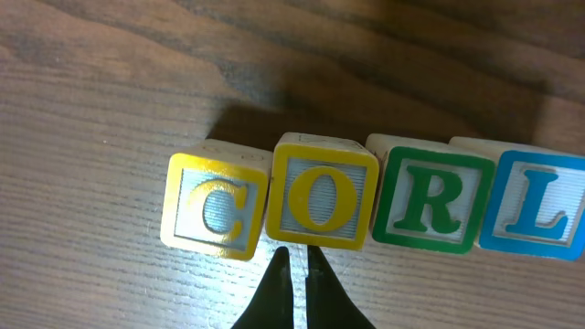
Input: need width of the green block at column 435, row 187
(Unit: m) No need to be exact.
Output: about 0.03 m
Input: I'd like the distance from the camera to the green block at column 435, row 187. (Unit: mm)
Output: about 83 mm
